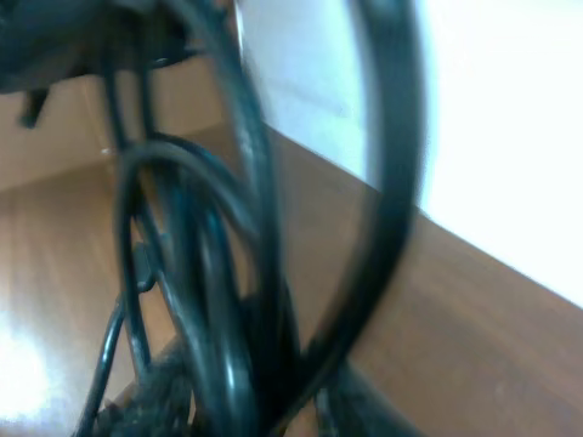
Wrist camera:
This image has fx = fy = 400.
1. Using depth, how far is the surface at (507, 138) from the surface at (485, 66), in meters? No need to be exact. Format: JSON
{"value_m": 0.10}
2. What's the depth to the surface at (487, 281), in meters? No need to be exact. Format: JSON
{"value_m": 0.60}
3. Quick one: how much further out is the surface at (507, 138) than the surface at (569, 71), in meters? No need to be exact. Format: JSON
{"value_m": 0.09}
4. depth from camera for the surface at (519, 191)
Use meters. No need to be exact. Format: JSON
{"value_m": 0.58}
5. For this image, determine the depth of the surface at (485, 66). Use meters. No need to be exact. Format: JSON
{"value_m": 0.56}
